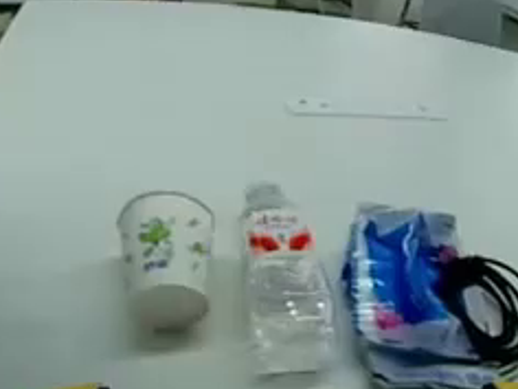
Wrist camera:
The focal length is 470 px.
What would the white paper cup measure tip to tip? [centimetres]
Around 9.6 centimetres, longest side.
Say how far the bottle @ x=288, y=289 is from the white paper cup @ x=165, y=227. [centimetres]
Somewhere around 9.4 centimetres.
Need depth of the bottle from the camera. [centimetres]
Roughly 31.4 centimetres.
